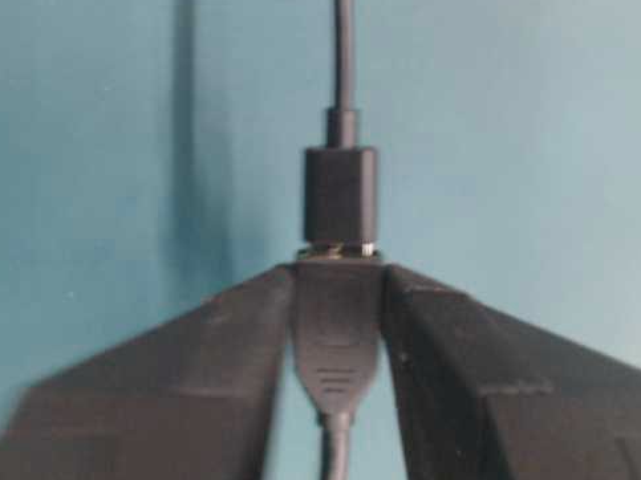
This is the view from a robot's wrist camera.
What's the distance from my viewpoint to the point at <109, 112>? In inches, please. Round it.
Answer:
7 inches
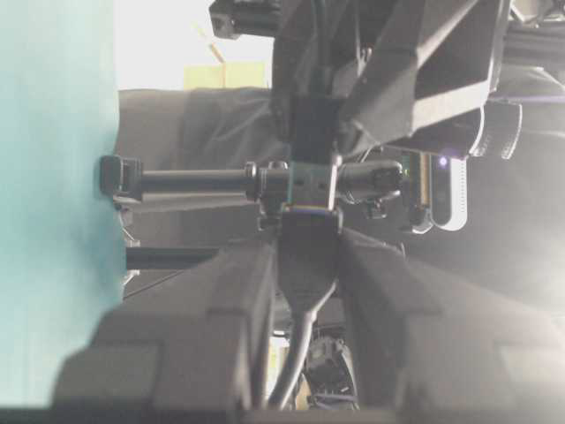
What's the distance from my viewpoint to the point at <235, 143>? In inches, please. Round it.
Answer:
40 inches
